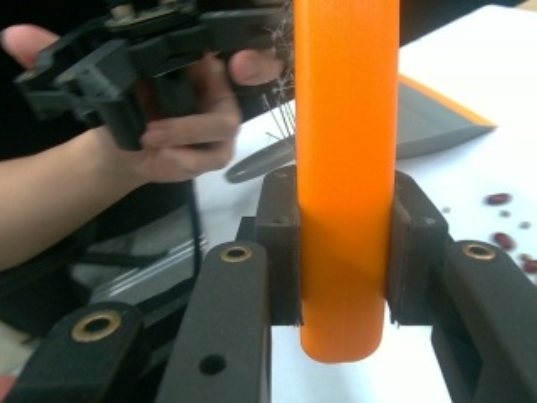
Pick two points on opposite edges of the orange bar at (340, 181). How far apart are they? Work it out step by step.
Real size ≈ 2.2 cm
Endpoints: (299, 181), (393, 181)
Apparent size = 393 − 299 = 94 px
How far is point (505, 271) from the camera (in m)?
0.067
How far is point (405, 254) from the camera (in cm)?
7.8
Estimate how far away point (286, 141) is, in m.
0.379
